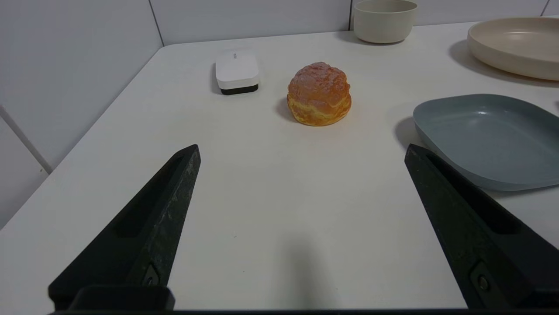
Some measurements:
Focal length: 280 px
[request] How broad is the orange-brown bun?
[reply] It measures about 70 mm.
[request] If you stretched a string from the plate near (x=491, y=134) straight to the orange-brown bun near (x=319, y=97), how long would it be?
[reply] Best guess: 183 mm.
